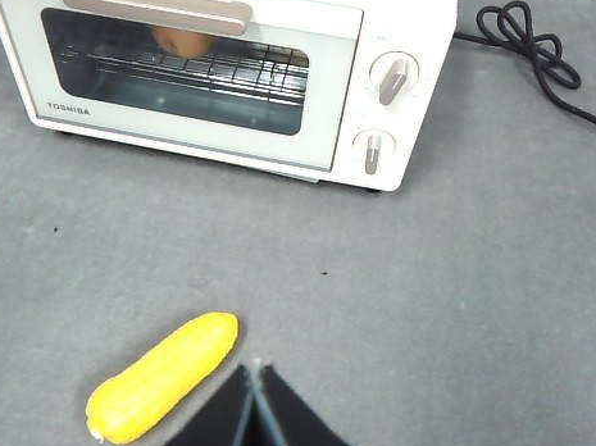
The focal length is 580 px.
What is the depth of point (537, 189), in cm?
59.1
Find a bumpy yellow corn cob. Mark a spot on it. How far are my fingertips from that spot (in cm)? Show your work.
Where the fingertips would meet: at (258, 377), depth ≈ 13.4 cm
Bumpy yellow corn cob: at (130, 401), depth ≈ 39.7 cm
Ahead = object depth - fingertip depth = 39.7 - 13.4 = 26.3 cm
Right of the fingertips ≈ -8.8 cm
Down from the fingertips ≈ 6.7 cm
Distance = sqrt(ahead^2 + right^2 + down^2) = sqrt(26.3^2 + (-8.8)^2 + 6.7^2) = 28.5 cm
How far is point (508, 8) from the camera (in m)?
0.682
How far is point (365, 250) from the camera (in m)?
0.534
